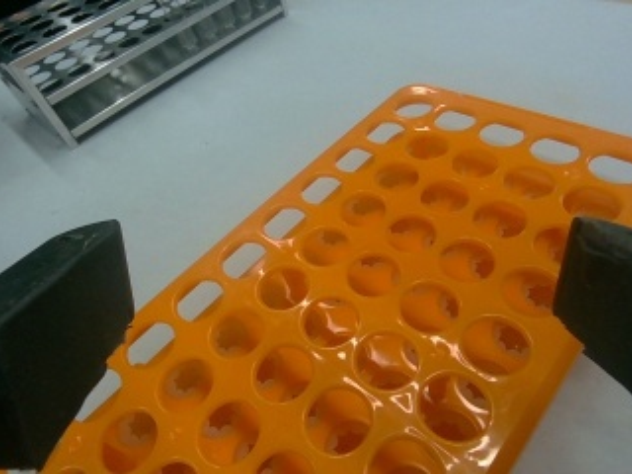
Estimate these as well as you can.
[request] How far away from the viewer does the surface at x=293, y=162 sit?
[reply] about 27.5 cm
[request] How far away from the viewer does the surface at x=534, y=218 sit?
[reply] about 15.2 cm
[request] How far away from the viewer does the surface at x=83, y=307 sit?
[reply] about 7.1 cm
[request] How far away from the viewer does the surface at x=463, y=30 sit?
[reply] about 34.3 cm
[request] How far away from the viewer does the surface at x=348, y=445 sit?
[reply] about 11.9 cm
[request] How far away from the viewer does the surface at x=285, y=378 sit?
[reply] about 13.7 cm
